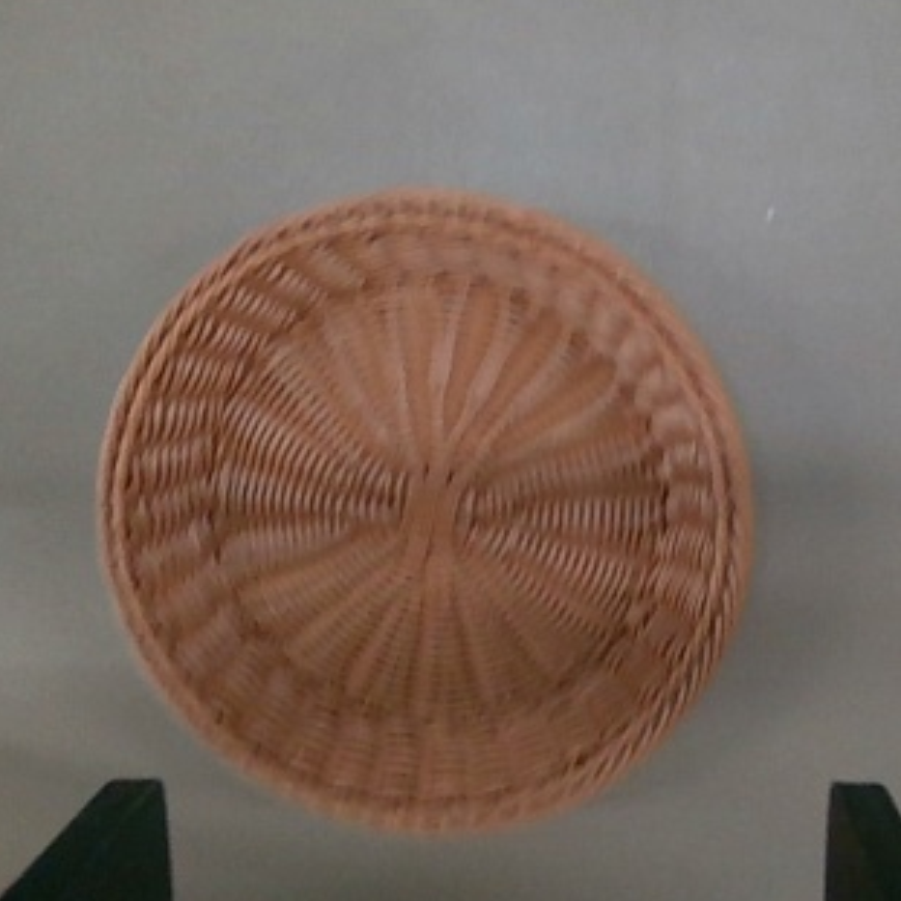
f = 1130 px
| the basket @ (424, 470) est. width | 0.29 m |
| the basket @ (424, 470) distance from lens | 0.54 m |
